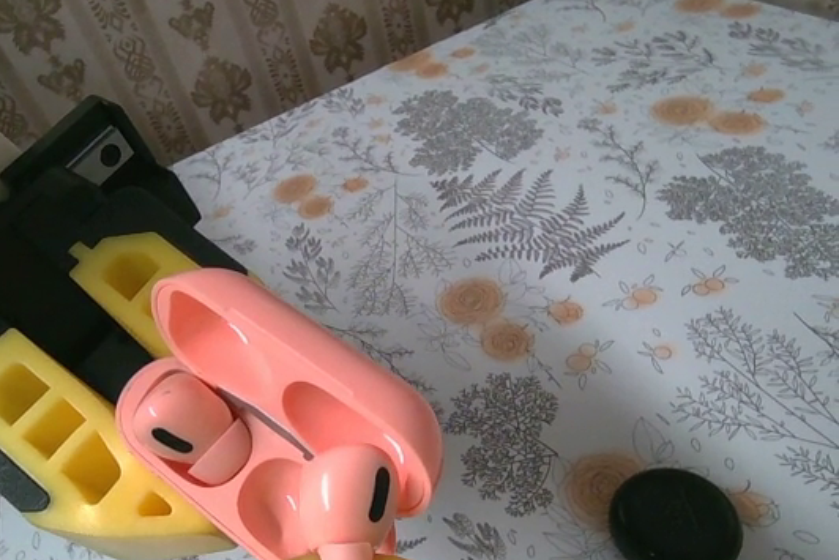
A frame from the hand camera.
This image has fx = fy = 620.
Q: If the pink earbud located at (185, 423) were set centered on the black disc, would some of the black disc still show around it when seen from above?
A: yes
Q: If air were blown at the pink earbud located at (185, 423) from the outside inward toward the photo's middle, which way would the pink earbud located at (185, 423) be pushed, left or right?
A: right
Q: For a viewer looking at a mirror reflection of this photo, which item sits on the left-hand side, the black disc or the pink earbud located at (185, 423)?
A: the black disc
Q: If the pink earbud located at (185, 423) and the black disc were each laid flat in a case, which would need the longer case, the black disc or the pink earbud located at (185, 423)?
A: the black disc
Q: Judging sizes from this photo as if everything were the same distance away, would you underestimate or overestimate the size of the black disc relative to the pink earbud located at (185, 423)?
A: underestimate
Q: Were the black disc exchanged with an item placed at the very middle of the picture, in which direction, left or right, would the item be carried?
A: right
